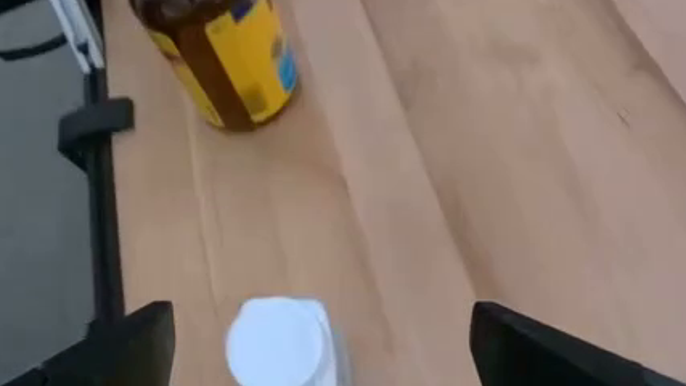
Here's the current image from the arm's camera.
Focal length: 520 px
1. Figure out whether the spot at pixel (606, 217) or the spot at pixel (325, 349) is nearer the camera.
the spot at pixel (325, 349)
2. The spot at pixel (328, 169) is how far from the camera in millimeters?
324 mm
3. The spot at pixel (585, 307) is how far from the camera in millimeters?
266 mm
